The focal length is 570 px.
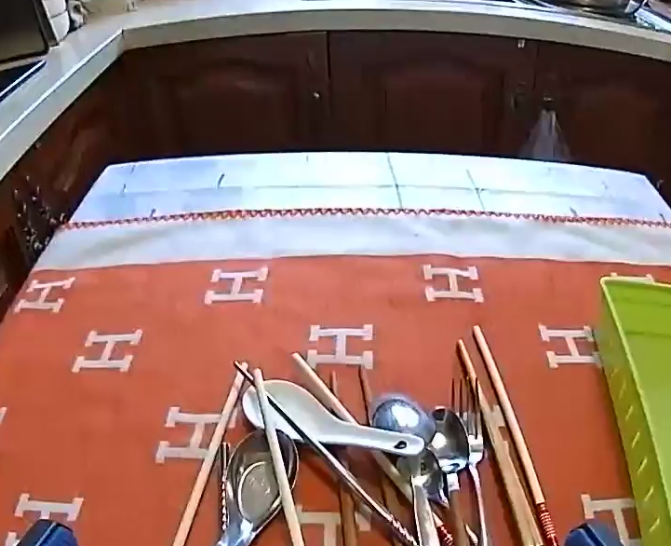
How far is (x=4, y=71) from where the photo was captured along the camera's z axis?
74.4cm

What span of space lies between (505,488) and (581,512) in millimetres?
51

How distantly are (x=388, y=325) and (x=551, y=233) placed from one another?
21.1 cm

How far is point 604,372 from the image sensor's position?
1.257 ft

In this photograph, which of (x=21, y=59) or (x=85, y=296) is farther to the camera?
(x=21, y=59)

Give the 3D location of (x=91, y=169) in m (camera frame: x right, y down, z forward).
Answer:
(-0.367, -0.168, 0.812)

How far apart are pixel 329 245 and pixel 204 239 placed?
115 millimetres

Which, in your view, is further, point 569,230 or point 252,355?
point 569,230

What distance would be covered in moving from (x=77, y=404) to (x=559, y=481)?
323mm

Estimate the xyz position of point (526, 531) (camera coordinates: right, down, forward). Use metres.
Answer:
(0.106, 0.136, 0.276)

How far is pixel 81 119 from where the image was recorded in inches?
30.08

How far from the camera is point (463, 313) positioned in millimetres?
432

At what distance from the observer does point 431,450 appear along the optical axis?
0.320 meters

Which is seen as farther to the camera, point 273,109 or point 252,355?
point 273,109

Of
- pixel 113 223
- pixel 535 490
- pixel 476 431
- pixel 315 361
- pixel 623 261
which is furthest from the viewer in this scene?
pixel 113 223

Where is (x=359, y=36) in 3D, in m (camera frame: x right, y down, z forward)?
(0.043, -0.400, 0.910)

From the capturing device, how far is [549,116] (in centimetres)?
97.8

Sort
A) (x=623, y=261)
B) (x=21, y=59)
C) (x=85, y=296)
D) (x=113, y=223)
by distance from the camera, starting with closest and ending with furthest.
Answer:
(x=85, y=296)
(x=623, y=261)
(x=113, y=223)
(x=21, y=59)

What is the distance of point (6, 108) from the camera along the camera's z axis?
60.4 centimetres

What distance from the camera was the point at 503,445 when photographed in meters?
0.329

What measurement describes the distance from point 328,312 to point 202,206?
21.0 cm

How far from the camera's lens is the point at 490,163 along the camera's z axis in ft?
2.121

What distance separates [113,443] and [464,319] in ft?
0.880
